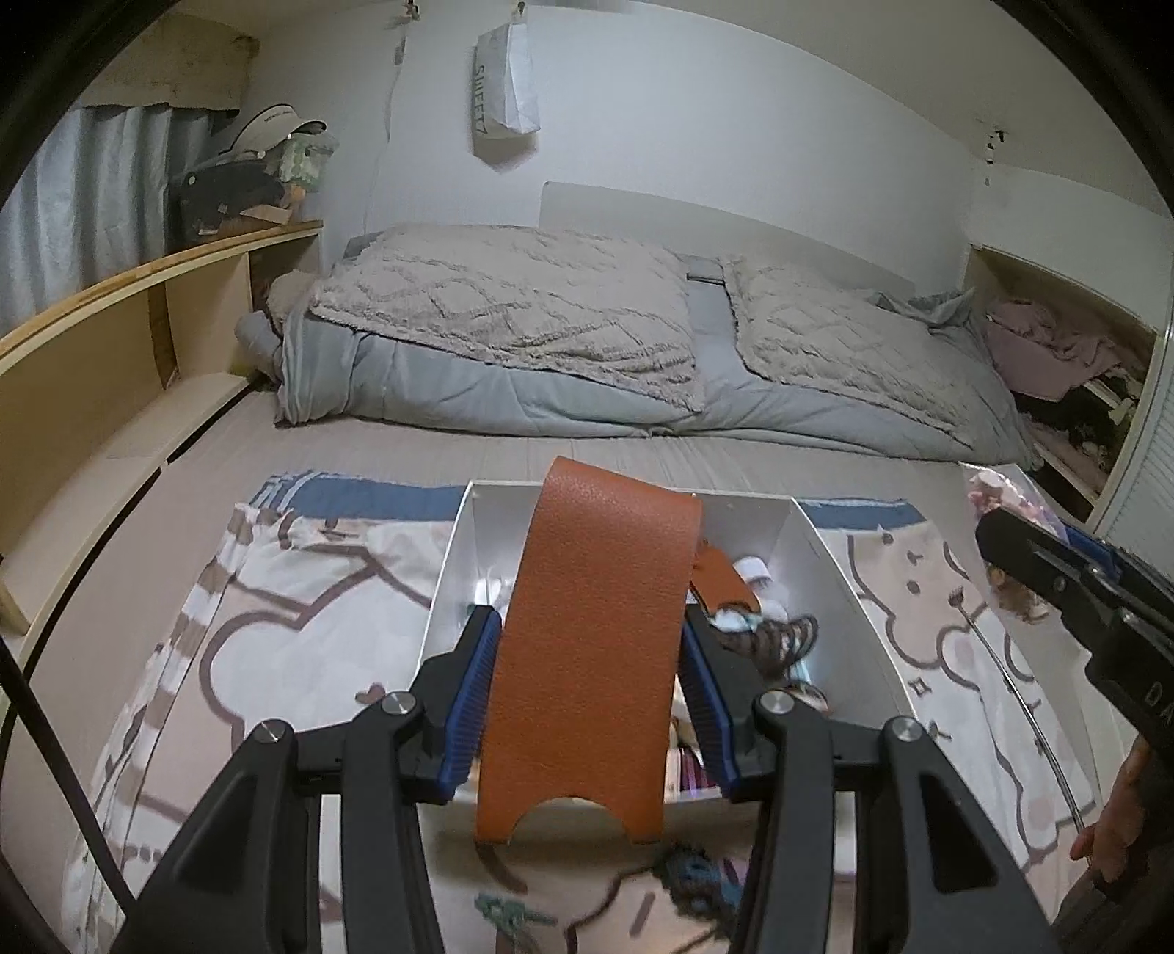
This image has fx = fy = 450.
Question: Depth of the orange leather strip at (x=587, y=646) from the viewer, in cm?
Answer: Roughly 10.2 cm.

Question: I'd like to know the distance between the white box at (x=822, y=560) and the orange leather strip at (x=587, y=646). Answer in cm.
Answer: Roughly 31.2 cm.

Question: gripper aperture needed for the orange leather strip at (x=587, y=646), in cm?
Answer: Roughly 4.2 cm.

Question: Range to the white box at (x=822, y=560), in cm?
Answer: Roughly 34.0 cm.

